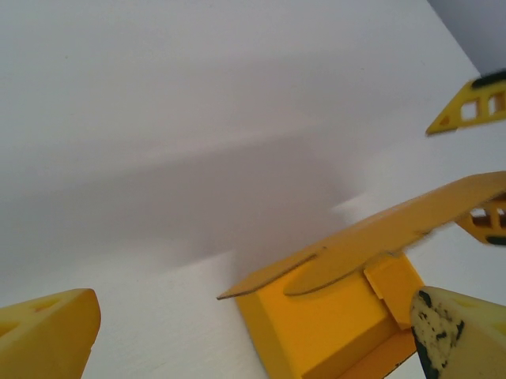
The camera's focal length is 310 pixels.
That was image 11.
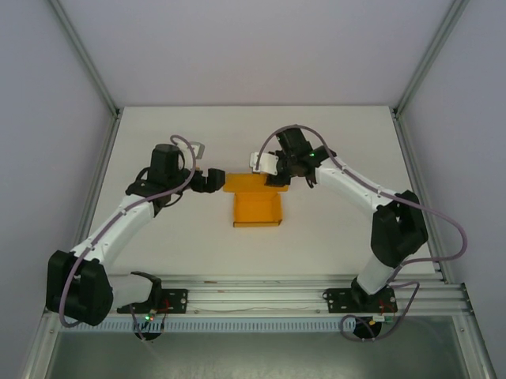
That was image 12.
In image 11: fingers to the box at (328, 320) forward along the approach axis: 13.7 cm
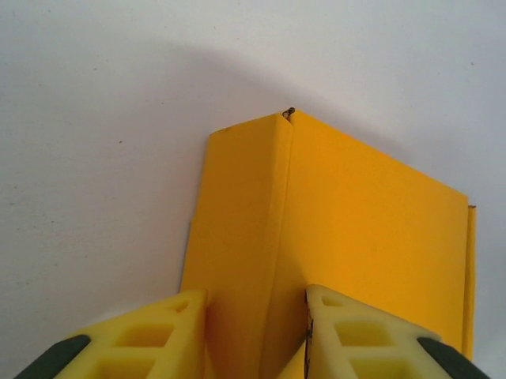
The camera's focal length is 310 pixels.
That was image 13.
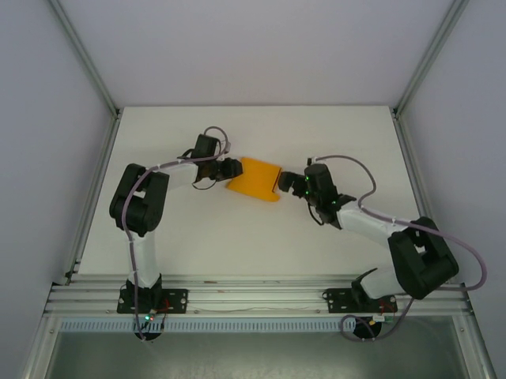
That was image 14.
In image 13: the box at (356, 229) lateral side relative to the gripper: Right
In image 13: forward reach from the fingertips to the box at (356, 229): 2.8 cm
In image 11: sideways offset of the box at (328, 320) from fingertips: 6.9 cm right
